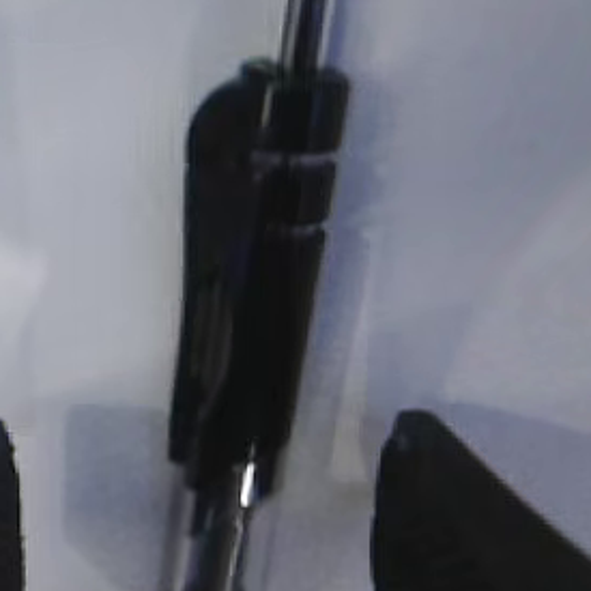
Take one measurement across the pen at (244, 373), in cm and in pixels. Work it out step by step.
Physical size ≈ 1.3 cm
Endpoints: (178, 362), (297, 382)
Size in the image = √((297 - 178)² + (382 - 362)²) = 121 px
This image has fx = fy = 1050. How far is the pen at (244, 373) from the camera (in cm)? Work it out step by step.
Depth = focal length · physical size / size in the image = 1050 · 1.3 / 121 = 11.3 cm
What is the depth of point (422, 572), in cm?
10.0
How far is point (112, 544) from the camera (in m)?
0.134
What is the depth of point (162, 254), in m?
0.121
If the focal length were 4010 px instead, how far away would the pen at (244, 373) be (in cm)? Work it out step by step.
Depth = focal length · physical size / size in the image = 4010 · 1.3 / 121 = 43.1 cm
